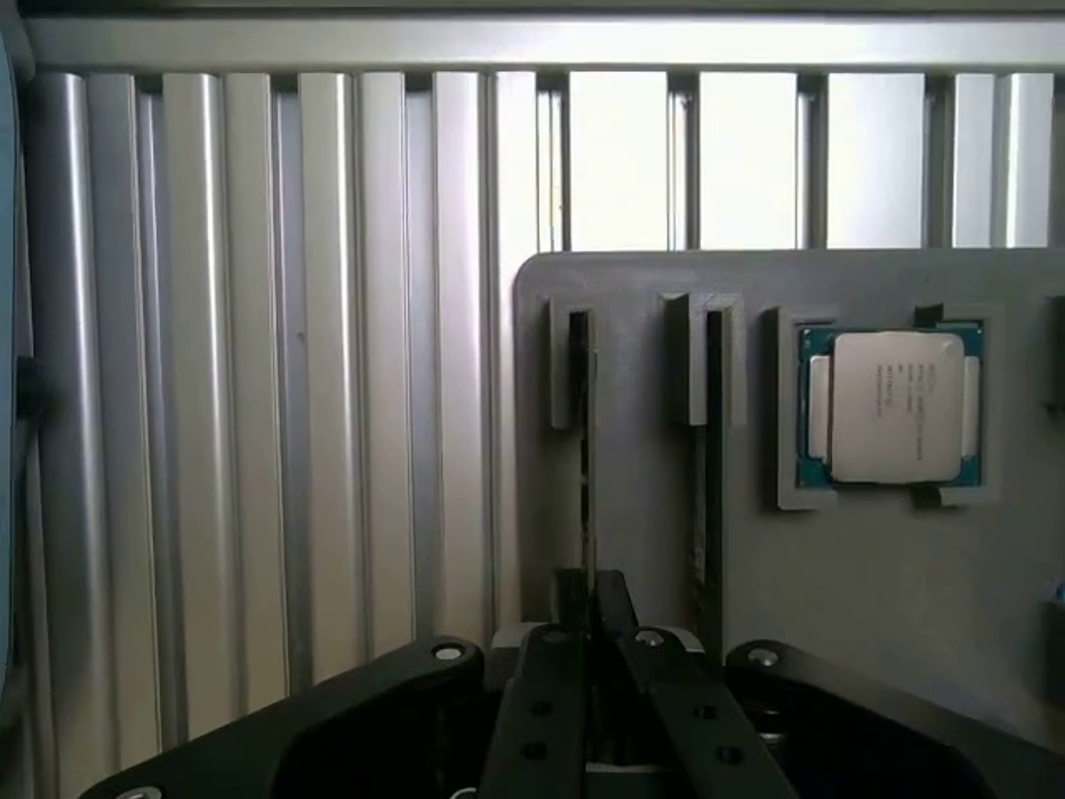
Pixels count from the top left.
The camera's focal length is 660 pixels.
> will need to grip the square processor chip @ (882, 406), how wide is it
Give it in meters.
0.038 meters
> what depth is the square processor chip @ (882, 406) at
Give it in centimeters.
17.9 centimeters
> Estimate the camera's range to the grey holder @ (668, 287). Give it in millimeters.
191 millimeters
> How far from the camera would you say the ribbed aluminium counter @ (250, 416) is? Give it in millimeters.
198 millimeters
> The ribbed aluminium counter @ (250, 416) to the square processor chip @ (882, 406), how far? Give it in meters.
0.182 meters
